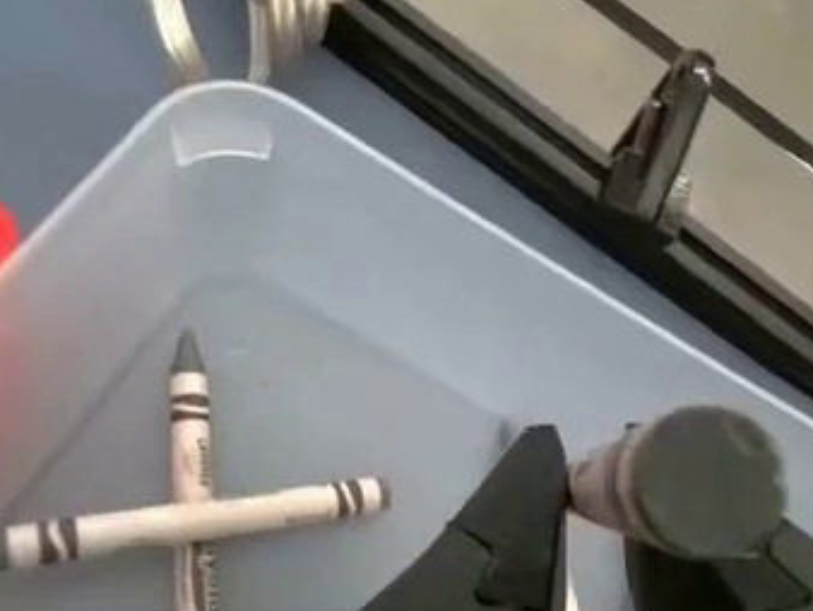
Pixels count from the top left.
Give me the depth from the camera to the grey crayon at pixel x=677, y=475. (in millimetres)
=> Approximately 65 mm.
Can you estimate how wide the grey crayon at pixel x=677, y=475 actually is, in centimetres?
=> Approximately 1.2 cm.
